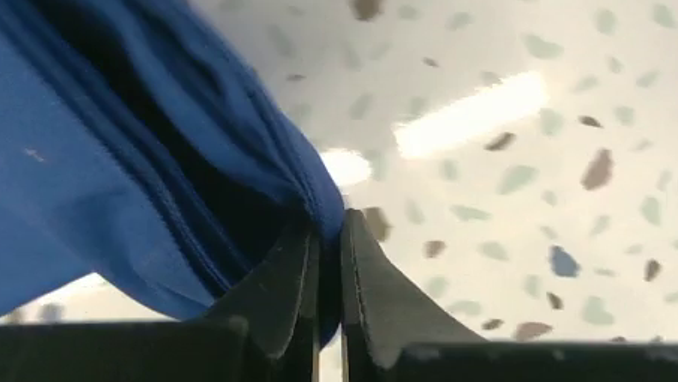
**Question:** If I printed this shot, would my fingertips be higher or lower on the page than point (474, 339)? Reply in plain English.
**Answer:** In the shot, the fingertips appear higher than point (474, 339).

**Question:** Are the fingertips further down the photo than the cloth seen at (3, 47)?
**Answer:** Yes.

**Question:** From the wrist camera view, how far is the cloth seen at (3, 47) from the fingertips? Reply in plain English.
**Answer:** About 0.165m from the cloth.

